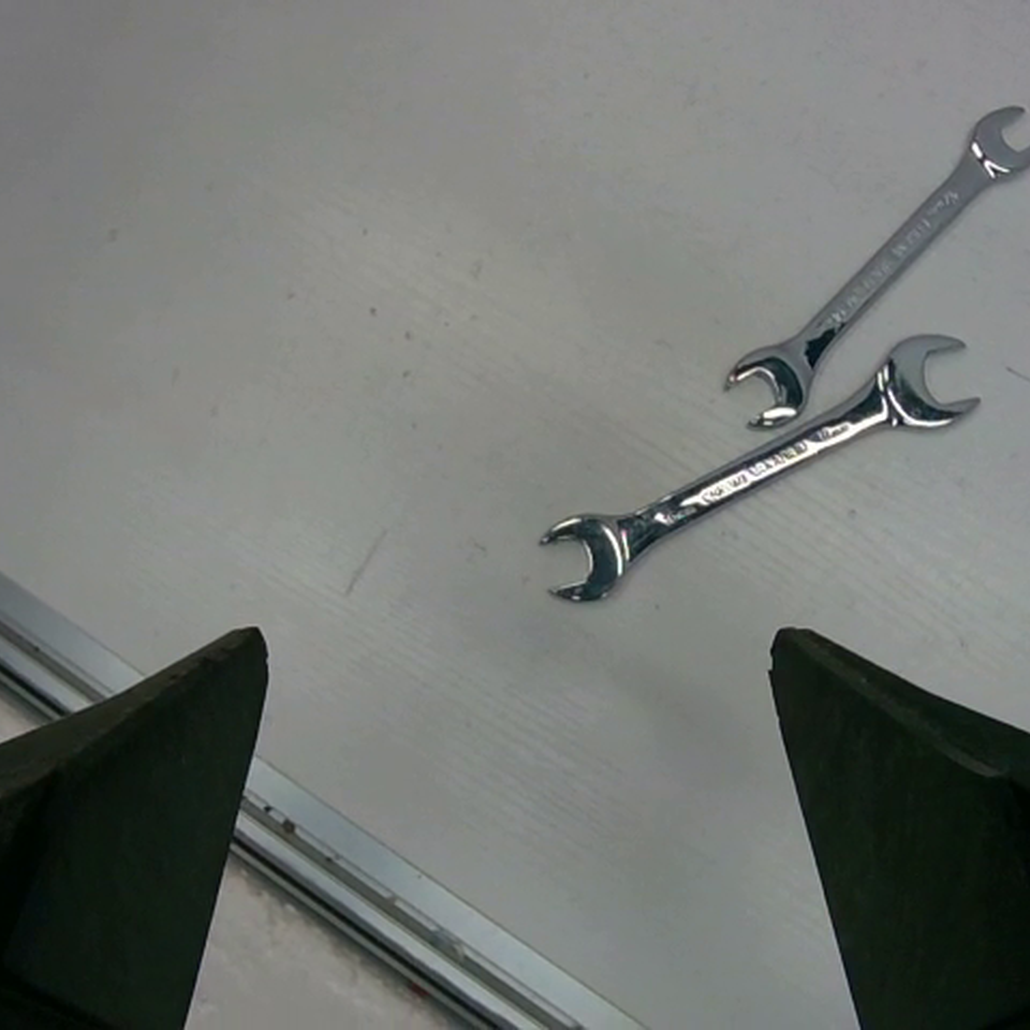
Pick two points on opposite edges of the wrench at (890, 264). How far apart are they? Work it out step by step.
Physical size ≈ 12.4 cm
Edges: (768, 387), (1009, 146)
Size in pixels = sqrt((1009 - 768)^2 + (387 - 146)^2) = 341 px
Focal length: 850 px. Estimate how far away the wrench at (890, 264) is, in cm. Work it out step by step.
Distance from the camera = focal length * physical size / size in pixels = 850 * 12.4 / 341 = 30.9 cm
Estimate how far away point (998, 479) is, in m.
0.297
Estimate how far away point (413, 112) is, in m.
0.339
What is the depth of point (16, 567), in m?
0.350
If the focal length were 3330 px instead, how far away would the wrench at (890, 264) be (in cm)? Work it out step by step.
Distance from the camera = focal length * physical size / size in pixels = 3330 * 12.4 / 341 = 121.1 cm
